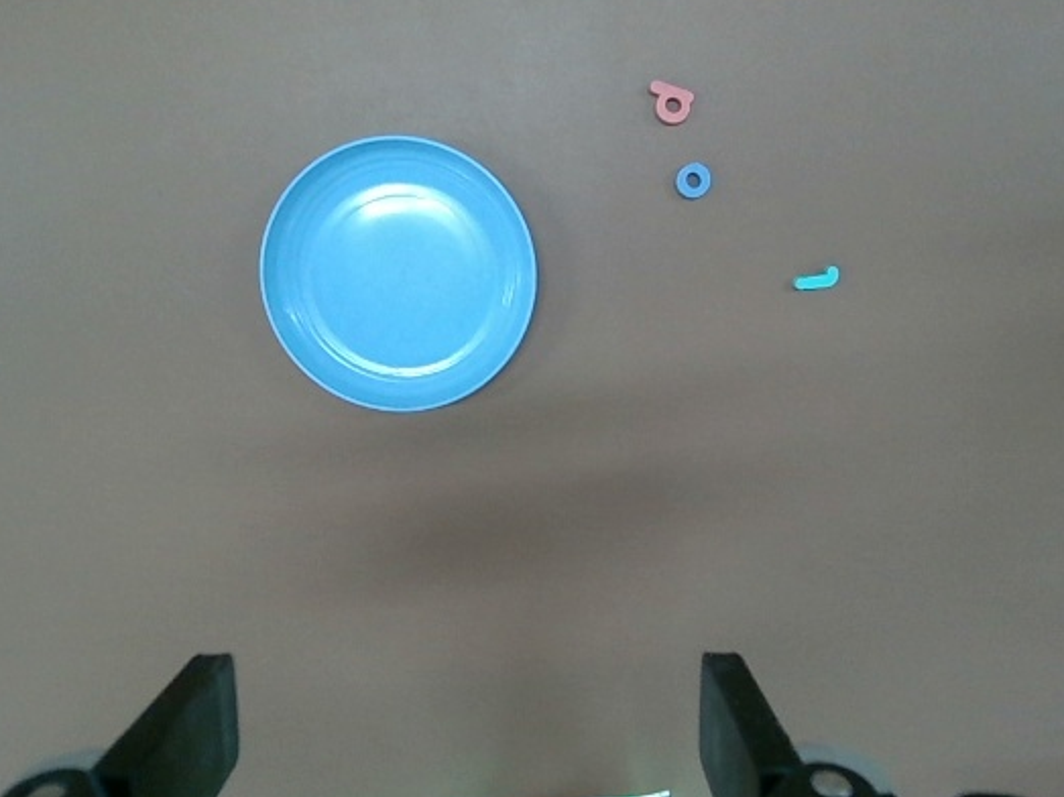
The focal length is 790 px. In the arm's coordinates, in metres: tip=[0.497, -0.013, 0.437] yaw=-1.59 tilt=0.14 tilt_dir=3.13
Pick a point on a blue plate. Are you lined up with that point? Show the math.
Blue plate: pixel (399, 263)
Going straight down, the gripper lands at: (506, 323)
Gap right in the picture ≈ -0.078 m
Gap up in the picture ≈ 0.046 m
Picture right, in the arm's axes = (cos(yaw), sin(yaw)) = (cos(-1.59), sin(-1.59)) = (-0.019, -1.000)
Picture up, in the arm's axes = (-sin(yaw), cos(yaw)) = (1.000, -0.019)
Move = gap right * picture right + gap up * picture up = -0.078 * (-0.019, -1.000) + 0.046 * (1.000, -0.019) = (0.047, 0.077) m
Target = tip + move = (0.497, -0.013) + (0.047, 0.077) = (0.544, 0.064) m
Length of the move = sqrt(0.047^2 + 0.077^2) = 0.090 m
Lined up (within 0.02 m)? 0.090 >= 0.02, so no
